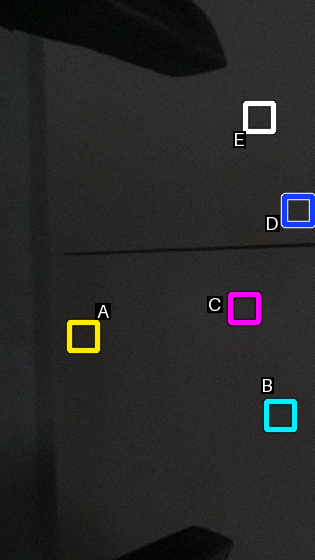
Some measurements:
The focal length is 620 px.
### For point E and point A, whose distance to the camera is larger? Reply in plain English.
Point A is the farther one.

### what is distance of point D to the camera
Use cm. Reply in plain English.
About 55.3 cm from the camera.

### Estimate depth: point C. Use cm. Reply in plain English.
60.1 cm.

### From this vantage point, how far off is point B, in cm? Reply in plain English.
The depth is 57.8 cm.

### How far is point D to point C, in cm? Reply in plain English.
Estimated: 11.1 cm.

